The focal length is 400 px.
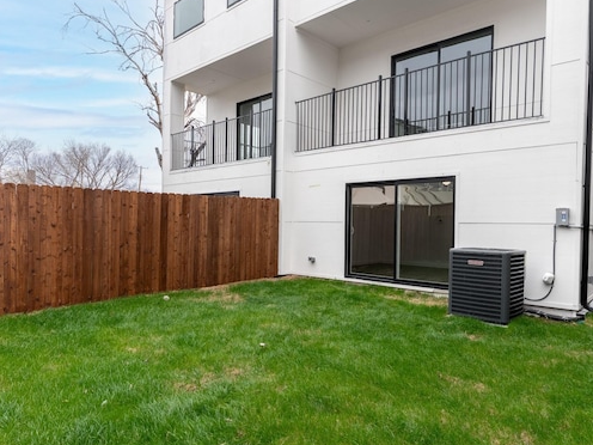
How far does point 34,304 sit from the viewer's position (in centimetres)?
534

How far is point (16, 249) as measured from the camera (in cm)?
520

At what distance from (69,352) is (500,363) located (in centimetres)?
377

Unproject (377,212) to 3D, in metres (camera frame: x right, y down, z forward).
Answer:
(1.47, -0.18, 7.25)

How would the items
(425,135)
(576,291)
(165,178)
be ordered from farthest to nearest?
(165,178) → (425,135) → (576,291)

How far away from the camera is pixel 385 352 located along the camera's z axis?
3.61 m

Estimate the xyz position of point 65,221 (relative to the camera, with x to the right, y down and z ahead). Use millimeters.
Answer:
(-3078, -2, 5594)

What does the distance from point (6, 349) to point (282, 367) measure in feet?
8.30

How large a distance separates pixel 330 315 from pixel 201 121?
1493 cm

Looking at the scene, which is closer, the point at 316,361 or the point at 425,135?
the point at 316,361

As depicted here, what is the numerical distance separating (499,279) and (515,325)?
0.55m

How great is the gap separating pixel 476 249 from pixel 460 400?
2.93m

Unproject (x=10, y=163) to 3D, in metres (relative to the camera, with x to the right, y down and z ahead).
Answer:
(-14.08, -2.90, 20.89)

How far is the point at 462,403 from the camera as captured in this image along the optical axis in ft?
8.52

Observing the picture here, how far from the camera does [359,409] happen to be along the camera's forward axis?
2.52 metres

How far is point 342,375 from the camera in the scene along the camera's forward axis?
3094 millimetres

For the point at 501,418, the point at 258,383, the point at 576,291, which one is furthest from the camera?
the point at 576,291

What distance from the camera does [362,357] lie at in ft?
11.5

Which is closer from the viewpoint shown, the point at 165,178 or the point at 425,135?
the point at 425,135

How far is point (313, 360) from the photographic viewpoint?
341cm

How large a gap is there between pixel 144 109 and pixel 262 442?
1769 centimetres

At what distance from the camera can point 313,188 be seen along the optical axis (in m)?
8.17

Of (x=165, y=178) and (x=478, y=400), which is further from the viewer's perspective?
(x=165, y=178)
